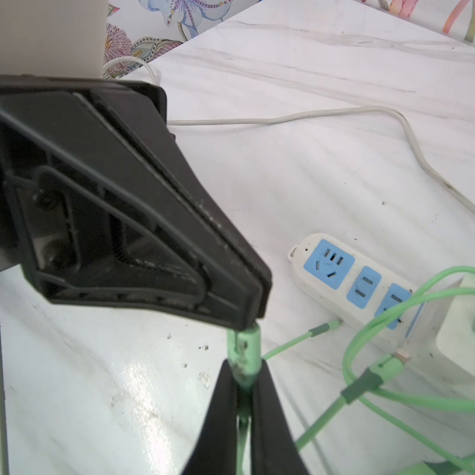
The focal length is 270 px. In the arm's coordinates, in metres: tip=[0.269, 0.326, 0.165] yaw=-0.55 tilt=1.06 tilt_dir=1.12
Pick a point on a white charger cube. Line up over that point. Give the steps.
White charger cube: at (473, 350)
Where the gripper would land: (245, 379)
Offset right in the picture ~ 0.113 m
Offset up in the picture ~ 0.018 m
Picture right, in the arm's axes = (cos(yaw), sin(yaw)) = (cos(-0.55), sin(-0.55)) = (0.853, -0.523)
Picture up, in the arm's axes = (-sin(yaw), cos(yaw)) = (0.523, 0.853)
Move = offset right * picture right + offset up * picture up = 0.113 * (0.853, -0.523) + 0.018 * (0.523, 0.853) = (0.106, -0.044) m
Goal = tip + move = (0.269, 0.326) + (0.106, -0.044) = (0.375, 0.282) m
Length of the move = sqrt(0.106**2 + (-0.044)**2) = 0.115 m
Lined up already (within 0.02 m)? 0.115 >= 0.02, so no
